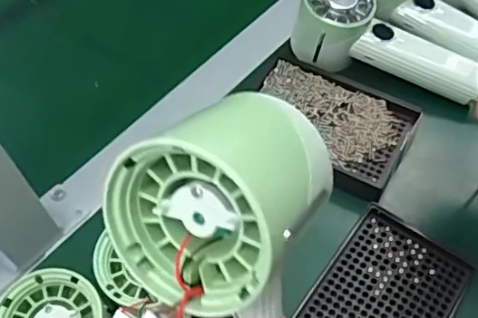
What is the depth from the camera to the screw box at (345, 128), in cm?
45.2
